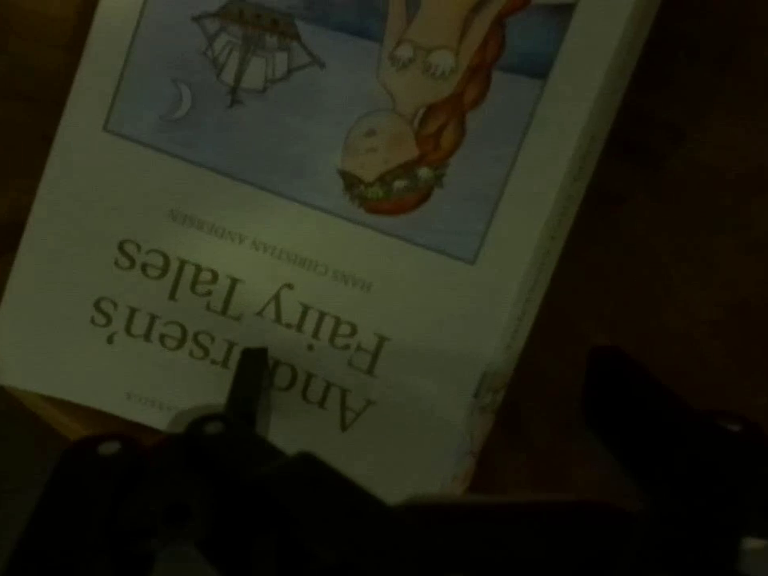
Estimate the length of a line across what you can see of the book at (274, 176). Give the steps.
Real span ≈ 13.3 cm
Edge pixels: (64, 114), (555, 260)
Span in the image = √((555 − 64)² + (260 − 114)²) = 512 px
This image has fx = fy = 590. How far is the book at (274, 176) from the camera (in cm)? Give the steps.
Distance from the camera = focal length × real span ÷ span in the image = 590 × 13.3 ÷ 512 = 15.3 cm
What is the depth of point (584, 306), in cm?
18.7
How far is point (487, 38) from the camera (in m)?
0.140
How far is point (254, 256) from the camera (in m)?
0.153
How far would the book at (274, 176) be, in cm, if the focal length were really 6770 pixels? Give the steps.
Distance from the camera = focal length × real span ÷ span in the image = 6770 × 13.3 ÷ 512 = 175.9 cm
